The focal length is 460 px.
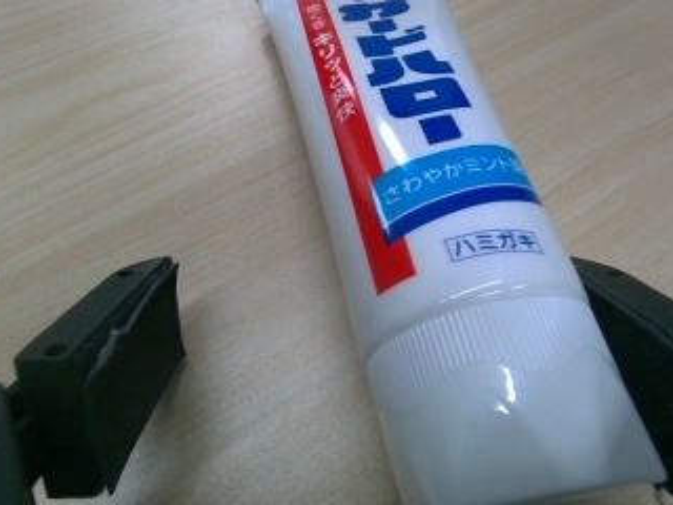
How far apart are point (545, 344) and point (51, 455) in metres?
0.069

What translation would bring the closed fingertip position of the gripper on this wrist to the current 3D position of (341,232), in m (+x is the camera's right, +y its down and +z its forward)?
(-0.004, -0.012, -0.022)

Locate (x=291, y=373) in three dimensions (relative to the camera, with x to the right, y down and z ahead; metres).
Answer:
(-0.010, 0.027, 0.103)

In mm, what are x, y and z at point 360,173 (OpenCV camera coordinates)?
(5, -16, 90)

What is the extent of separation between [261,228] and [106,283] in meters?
0.048

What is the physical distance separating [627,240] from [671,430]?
0.071 meters

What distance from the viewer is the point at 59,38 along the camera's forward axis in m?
0.151

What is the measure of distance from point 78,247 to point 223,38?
8.6 centimetres

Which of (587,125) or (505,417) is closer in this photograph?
(505,417)

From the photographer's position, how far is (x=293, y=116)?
13.9 centimetres

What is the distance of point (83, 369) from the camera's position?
5.9cm

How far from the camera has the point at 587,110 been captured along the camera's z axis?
14.4 cm

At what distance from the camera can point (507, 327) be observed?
6.4 centimetres

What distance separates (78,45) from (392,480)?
0.534 feet

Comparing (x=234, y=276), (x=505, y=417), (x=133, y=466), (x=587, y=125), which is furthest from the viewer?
(x=587, y=125)

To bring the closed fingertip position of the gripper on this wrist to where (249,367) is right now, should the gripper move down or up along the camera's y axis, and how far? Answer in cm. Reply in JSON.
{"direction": "down", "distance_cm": 1.9}

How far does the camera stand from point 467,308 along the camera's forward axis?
72mm

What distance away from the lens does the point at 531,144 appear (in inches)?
5.40

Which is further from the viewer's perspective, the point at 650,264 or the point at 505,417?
the point at 650,264

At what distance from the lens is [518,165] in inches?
3.51

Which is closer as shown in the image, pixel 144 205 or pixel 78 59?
pixel 144 205

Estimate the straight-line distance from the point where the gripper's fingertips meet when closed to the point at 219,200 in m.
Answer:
0.044

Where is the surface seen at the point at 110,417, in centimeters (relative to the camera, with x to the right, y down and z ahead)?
(-3.3, 2.4, 6.5)

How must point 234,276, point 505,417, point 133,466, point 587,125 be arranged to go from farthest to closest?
point 587,125, point 234,276, point 133,466, point 505,417

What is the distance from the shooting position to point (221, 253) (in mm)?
116

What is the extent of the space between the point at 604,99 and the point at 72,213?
162mm

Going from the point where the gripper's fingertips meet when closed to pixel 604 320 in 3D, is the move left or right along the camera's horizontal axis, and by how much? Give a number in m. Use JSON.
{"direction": "right", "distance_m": 0.038}
